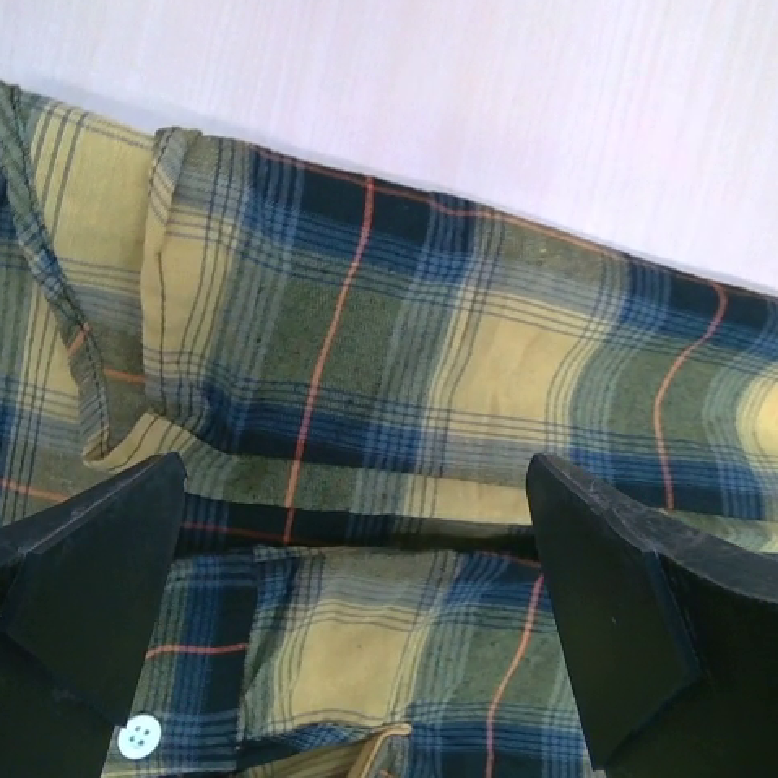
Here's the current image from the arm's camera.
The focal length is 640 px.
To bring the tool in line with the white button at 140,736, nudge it left.
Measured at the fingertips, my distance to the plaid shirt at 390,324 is 3 inches.
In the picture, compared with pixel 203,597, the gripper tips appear higher.
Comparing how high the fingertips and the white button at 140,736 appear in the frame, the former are higher.
